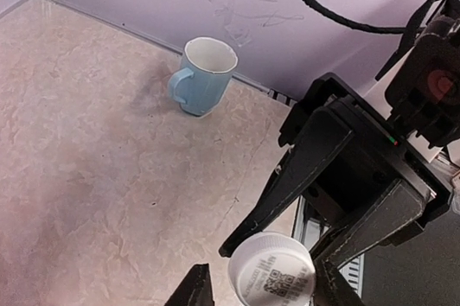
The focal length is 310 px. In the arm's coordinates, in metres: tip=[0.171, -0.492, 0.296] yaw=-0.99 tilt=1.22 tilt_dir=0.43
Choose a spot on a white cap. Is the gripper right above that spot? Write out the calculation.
White cap: pixel (271, 270)
Where the gripper would land: (262, 276)
Gap right in the picture ≈ 0.001 m
Gap up in the picture ≈ 0.001 m
Picture right, in the arm's axes = (cos(yaw), sin(yaw)) = (cos(-0.99), sin(-0.99)) = (0.549, -0.836)
Picture up, in the arm's axes = (-sin(yaw), cos(yaw)) = (0.836, 0.549)
Move = gap right × picture right + gap up × picture up = 0.001 × (0.549, -0.836) + 0.001 × (0.836, 0.549) = (0.001, 0.000) m
New position = tip + move = (0.171, -0.492) + (0.001, 0.000) = (0.172, -0.492) m
Length of the move = √(0.001² + 0.000²) = 0.001 m
Lined up (within 0.02 m)? 0.001 < 0.02, so yes
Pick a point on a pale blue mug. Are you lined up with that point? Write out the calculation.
Pale blue mug: pixel (197, 86)
Where the gripper would land: (262, 276)
Gap right in the picture ≈ -0.017 m
Gap up in the picture ≈ 0.316 m
Picture right, in the arm's axes = (cos(yaw), sin(yaw)) = (cos(-0.99), sin(-0.99)) = (0.549, -0.836)
Picture up, in the arm's axes = (-sin(yaw), cos(yaw)) = (0.836, 0.549)
Move = gap right × picture right + gap up × picture up = -0.017 × (0.549, -0.836) + 0.316 × (0.836, 0.549) = (0.255, 0.188) m
New position = tip + move = (0.171, -0.492) + (0.255, 0.188) = (0.426, -0.304) m
Length of the move = √(0.255² + 0.188²) = 0.317 m
Lined up (within 0.02 m)? 0.317 ≥ 0.02, so no
